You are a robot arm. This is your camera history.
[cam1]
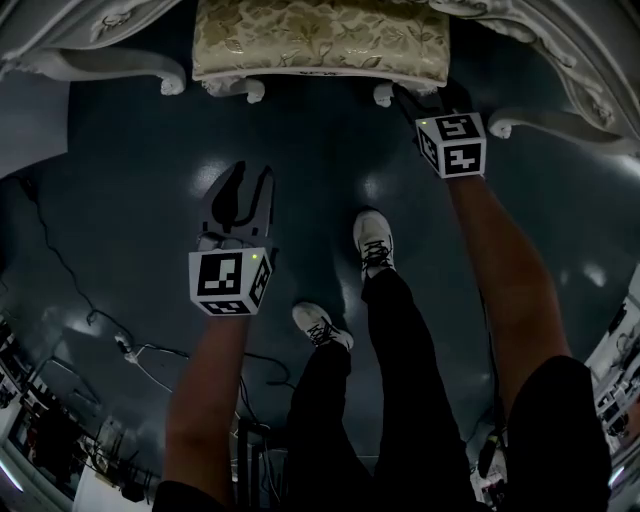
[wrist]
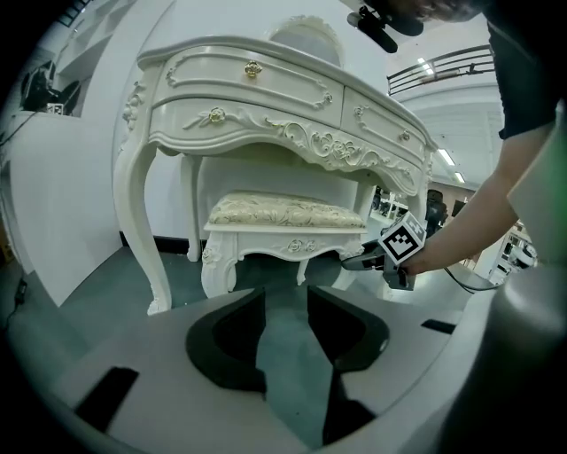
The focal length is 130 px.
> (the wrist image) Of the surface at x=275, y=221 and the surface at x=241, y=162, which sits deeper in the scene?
surface at x=241, y=162
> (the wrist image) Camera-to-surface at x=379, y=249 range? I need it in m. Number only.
0.265
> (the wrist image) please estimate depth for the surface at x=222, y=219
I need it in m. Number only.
0.193
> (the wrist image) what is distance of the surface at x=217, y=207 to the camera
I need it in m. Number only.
0.203
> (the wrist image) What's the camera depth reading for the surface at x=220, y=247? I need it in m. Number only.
0.205
